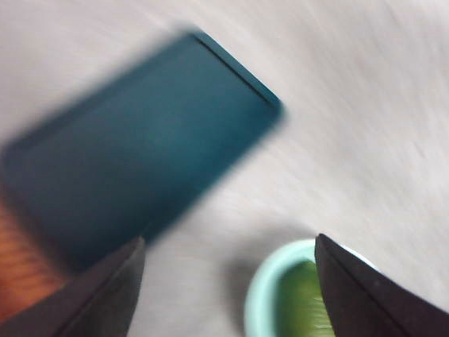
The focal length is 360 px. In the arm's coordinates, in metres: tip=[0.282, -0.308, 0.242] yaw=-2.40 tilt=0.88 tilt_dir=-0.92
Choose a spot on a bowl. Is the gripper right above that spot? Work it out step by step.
Bowl: pixel (257, 302)
Where the gripper would land: (206, 317)
Error right in the image ≈ 0.045 m
Error up in the image ≈ 0.012 m
Image right, in the arm's axes = (cos(yaw), sin(yaw)) = (cos(-2.40), sin(-2.40)) = (-0.737, -0.675)
Image up, in the arm's axes = (-sin(yaw), cos(yaw)) = (0.675, -0.737)
Move = error right × image right + error up × image up = 0.045 × (-0.737, -0.675) + 0.012 × (0.675, -0.737) = (-0.025, -0.039) m
Target = tip + move = (0.282, -0.308) + (-0.025, -0.039) = (0.257, -0.347) m
Distance to move = √((-0.025)² + (-0.039)²) = 0.046 m
Lined up (within 0.02 m)? 0.046 ≥ 0.02, so no
